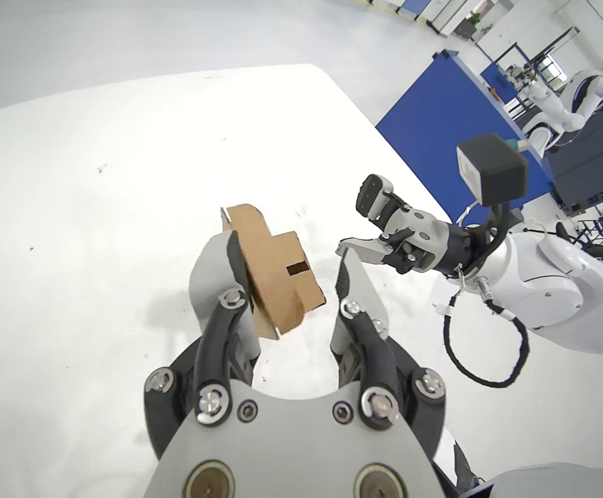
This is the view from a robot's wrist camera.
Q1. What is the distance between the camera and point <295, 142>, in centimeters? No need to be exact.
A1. 43 centimeters

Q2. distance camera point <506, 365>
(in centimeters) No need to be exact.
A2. 157 centimeters

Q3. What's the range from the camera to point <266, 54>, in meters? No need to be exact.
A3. 1.65 meters

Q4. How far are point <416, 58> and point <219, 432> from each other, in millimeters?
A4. 5275 millimeters

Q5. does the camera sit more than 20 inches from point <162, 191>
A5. no

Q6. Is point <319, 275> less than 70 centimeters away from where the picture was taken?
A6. yes

